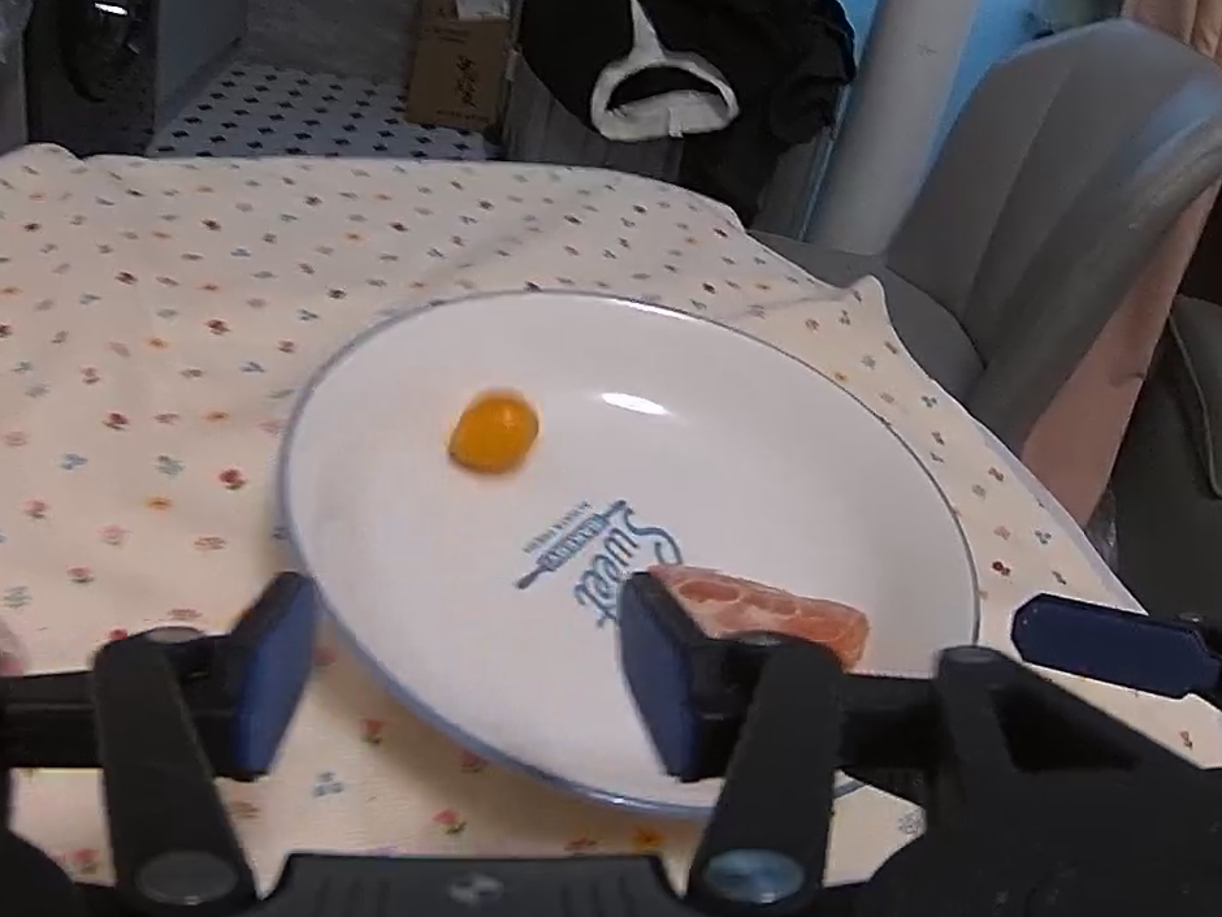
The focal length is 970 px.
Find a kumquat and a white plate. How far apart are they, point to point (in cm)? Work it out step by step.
Kumquat: at (492, 429), depth: about 30.5 cm
White plate: at (794, 407), depth: about 33.1 cm
Gap across the image: about 10.8 cm
Depth gap = 33.1 - 30.5 = 2.6 cm
Straight-line distance = sqrt(gap across the image^2 + depth gap^2) = sqrt(10.8^2 + 2.6^2) = 11.1 cm
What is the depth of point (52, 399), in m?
0.30
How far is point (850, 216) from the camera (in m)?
1.25
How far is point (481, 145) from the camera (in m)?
2.40
